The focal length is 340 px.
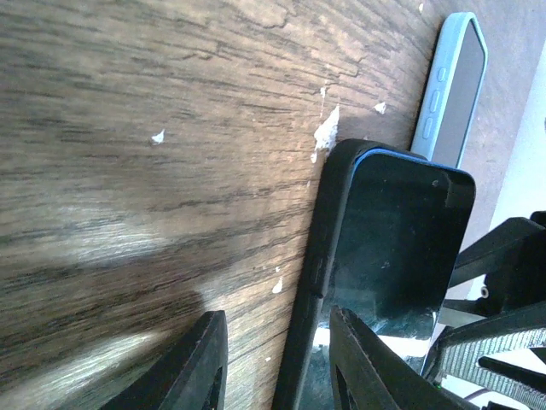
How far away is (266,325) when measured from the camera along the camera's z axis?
12.2 cm

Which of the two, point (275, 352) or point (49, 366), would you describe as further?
point (275, 352)

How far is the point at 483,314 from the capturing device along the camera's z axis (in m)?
0.18

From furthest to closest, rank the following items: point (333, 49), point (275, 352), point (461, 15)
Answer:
1. point (461, 15)
2. point (275, 352)
3. point (333, 49)

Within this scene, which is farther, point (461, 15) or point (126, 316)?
point (461, 15)

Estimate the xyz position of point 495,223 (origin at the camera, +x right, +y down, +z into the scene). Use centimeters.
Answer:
(42.8, 3.0, 64.7)

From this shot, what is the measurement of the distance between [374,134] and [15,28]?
0.13m

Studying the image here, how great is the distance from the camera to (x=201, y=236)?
87 millimetres

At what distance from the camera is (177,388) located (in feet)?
0.18

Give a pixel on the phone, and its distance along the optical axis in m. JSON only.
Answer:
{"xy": [401, 239], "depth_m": 0.140}

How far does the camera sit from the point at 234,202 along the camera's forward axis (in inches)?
3.65

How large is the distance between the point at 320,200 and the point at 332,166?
1.3 cm

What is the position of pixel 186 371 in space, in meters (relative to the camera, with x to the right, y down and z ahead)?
(-0.016, 0.030, 0.061)

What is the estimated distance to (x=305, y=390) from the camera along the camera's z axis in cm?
13.6

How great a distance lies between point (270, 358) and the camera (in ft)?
0.42

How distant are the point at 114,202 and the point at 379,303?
0.383 ft

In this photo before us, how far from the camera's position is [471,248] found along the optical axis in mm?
170

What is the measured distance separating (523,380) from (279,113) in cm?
14.2
